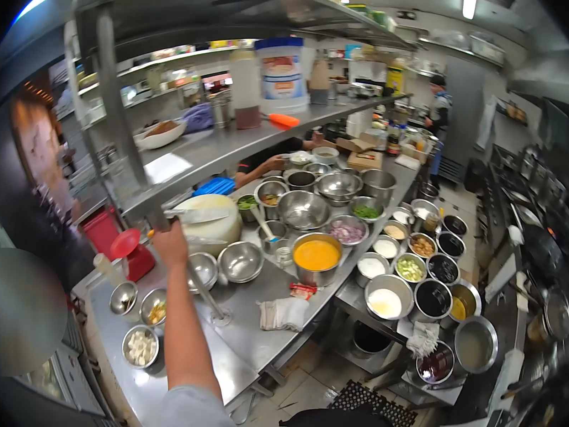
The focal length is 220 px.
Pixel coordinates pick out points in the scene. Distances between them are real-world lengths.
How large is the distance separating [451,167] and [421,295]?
7.979 ft

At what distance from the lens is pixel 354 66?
1222mm

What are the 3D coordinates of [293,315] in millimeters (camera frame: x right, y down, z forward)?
(25, 302, 599)

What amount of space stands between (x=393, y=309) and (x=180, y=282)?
701mm

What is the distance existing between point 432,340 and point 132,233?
1.17 m

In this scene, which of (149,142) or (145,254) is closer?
(149,142)

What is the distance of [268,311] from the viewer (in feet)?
2.11

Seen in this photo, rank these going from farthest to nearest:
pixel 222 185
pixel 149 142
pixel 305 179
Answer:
pixel 222 185 → pixel 305 179 → pixel 149 142

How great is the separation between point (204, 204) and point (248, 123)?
1.788ft

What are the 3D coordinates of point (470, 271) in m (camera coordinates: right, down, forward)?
(1.665, 0.501, 1.375)

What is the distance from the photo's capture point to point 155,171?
0.38 metres

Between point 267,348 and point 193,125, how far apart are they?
705mm

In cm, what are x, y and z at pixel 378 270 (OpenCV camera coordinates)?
(34.7, 20.7, 73.9)

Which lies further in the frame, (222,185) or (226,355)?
(222,185)

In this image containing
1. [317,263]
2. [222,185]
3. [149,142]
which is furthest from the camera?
[222,185]

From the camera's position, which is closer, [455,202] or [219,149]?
[219,149]

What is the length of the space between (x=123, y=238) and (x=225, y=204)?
0.48m

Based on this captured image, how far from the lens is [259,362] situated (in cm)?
53.4

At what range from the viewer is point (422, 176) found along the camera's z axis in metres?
1.60

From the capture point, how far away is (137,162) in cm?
31.6

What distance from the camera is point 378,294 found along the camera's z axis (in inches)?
30.37

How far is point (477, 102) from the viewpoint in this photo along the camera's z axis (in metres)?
1.85

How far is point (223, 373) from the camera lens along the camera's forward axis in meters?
0.49
